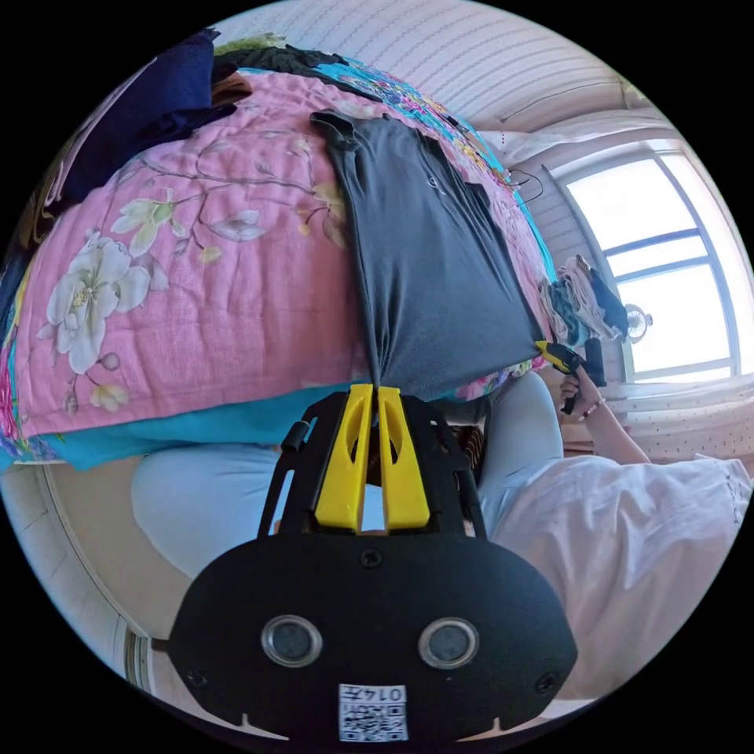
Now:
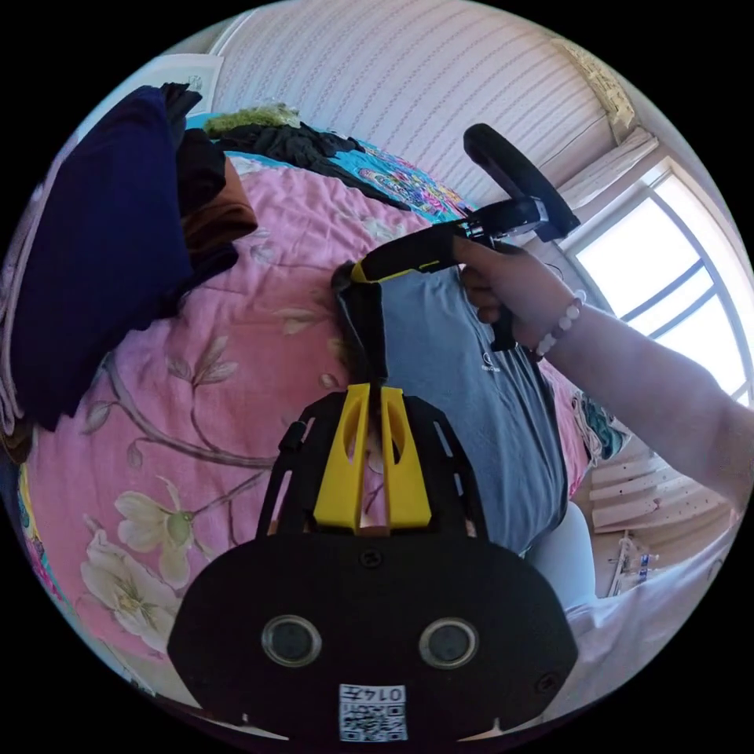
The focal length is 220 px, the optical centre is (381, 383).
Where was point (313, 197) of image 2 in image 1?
[294, 86]
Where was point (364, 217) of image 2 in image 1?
[336, 98]
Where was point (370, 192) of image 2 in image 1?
[345, 87]
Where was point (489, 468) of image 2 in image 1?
[429, 248]
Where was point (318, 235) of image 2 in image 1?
[294, 103]
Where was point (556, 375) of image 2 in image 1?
[521, 255]
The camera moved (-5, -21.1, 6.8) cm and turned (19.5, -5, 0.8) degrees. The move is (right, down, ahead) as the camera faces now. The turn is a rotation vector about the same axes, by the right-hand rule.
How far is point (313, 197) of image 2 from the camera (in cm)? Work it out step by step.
In image 1: (294, 86)
Lens distortion: too large to triangulate
Depth by eye ~ 31.8 cm
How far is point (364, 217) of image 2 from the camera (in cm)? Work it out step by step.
In image 1: (336, 98)
Lens distortion: too large to triangulate
Depth by eye ~ 37.0 cm
